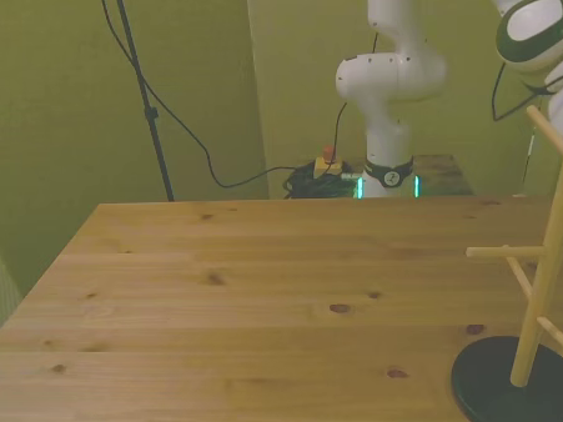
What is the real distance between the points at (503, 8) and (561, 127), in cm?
30.9
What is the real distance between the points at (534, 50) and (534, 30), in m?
0.025
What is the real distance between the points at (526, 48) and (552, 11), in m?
0.050
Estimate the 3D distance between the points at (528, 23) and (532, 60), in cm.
4.9
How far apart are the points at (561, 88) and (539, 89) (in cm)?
17.3
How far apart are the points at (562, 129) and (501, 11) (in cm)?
31.3
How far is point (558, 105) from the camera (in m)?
0.598
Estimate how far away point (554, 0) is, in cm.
62.6
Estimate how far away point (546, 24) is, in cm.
62.9
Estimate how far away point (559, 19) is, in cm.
62.0
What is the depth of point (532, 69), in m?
0.688
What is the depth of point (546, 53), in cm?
65.2
